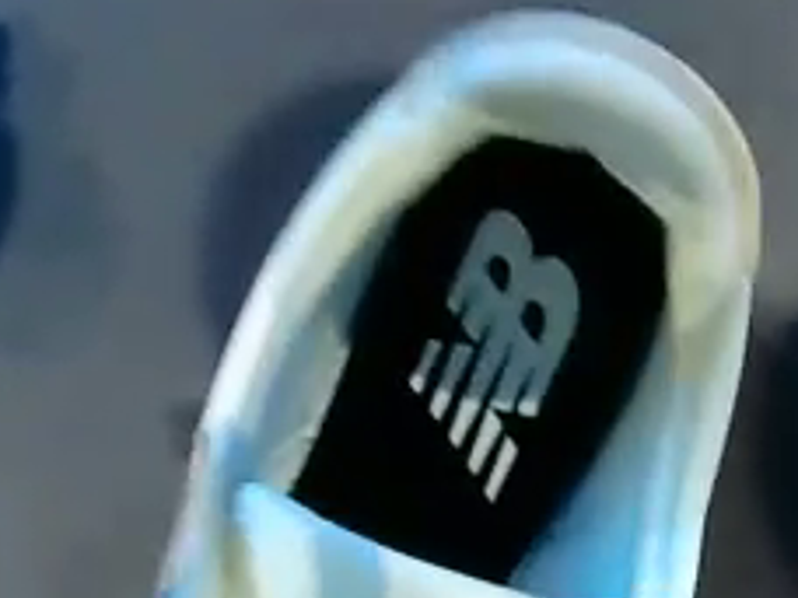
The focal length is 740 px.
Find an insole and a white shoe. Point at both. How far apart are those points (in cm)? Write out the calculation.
Insole: pixel (516, 295), depth ≈ 15.7 cm
White shoe: pixel (460, 435), depth ≈ 16.5 cm
Offset across the image ≈ 3.3 cm
Depth offset = 16.5 − 15.7 = 0.8 cm
Straight-line distance = √(offset across the image² + depth offset²) = √(3.3² + 0.8²) = 3.4 cm
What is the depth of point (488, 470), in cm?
16.5
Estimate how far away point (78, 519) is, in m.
0.218
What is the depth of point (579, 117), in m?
0.090
